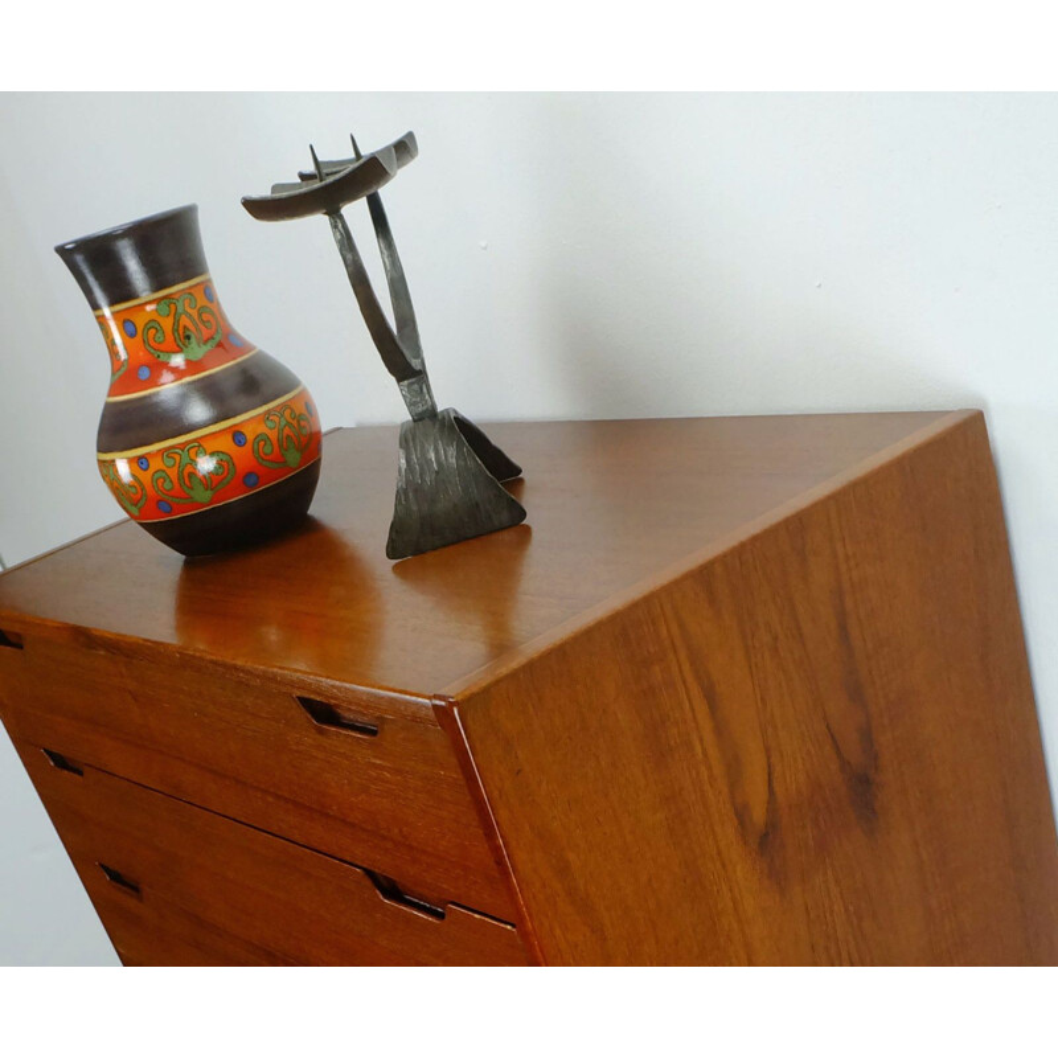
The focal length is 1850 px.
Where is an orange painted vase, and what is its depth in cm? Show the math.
Pixel: (191, 396)
Opposite edges: (122, 226), (251, 541)
Span in the image = sqrt((251 - 122)**2 + (541 - 226)**2) = 340 px
Real span ~ 24.0 cm
Distance = focal length * real span / span in the image = 1850 * 24.0 / 340 = 130.6 cm
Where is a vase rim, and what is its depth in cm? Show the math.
Pixel: (126, 228)
Opposite edges: (56, 250), (197, 205)
Span in the image = sqrt((197 - 56)**2 + (250 - 205)**2) = 148 px
Real span ~ 10.3 cm
Distance = focal length * real span / span in the image = 1850 * 10.3 / 148 = 128.8 cm
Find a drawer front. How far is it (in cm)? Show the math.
Pixel: (240, 889)
Opposite edges: (53, 821), (521, 960)
Span in the image = sqrt((521 - 53)**2 + (960 - 821)**2) = 488 px
Real span ~ 34.6 cm
Distance = focal length * real span / span in the image = 1850 * 34.6 / 488 = 131.2 cm
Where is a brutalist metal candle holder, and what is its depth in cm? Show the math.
Pixel: (429, 438)
Opposite edges: (310, 148), (468, 537)
Span in the image = sqrt((468 - 310)**2 + (537 - 148)**2) = 420 px
Real span ~ 27.3 cm
Distance = focal length * real span / span in the image = 1850 * 27.3 / 420 = 120.2 cm
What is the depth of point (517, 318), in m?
1.472
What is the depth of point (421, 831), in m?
1.072
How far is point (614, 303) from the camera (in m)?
1.386
